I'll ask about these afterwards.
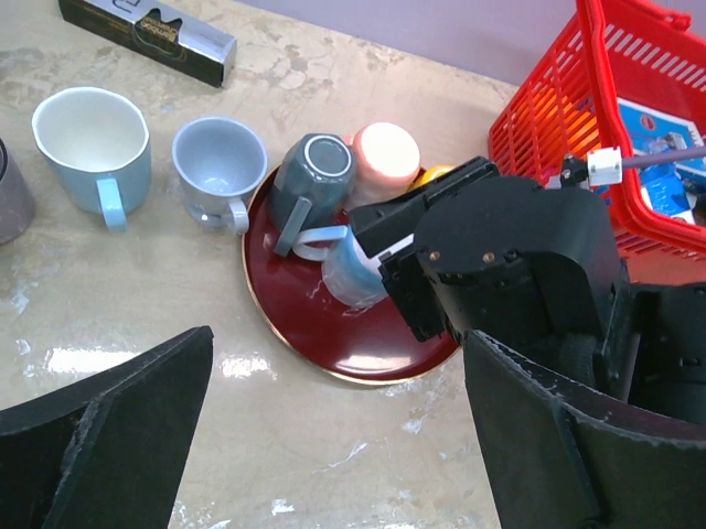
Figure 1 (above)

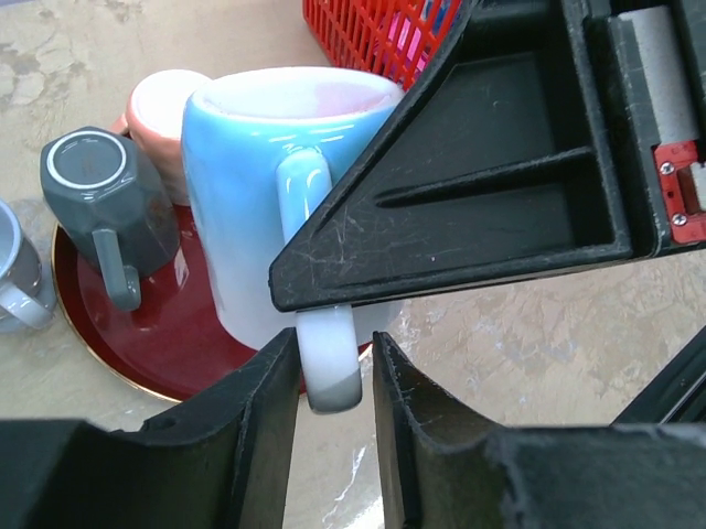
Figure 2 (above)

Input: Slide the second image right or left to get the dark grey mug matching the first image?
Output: Right
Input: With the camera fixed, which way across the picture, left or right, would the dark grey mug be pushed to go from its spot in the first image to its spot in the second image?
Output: Left
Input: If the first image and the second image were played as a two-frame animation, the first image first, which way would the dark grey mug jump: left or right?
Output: Left
